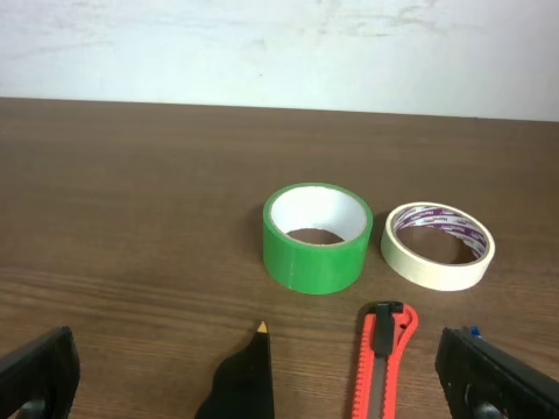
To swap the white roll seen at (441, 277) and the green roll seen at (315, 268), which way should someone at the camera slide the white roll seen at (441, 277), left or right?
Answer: left
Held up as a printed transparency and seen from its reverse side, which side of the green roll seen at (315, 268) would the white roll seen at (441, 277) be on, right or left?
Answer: left
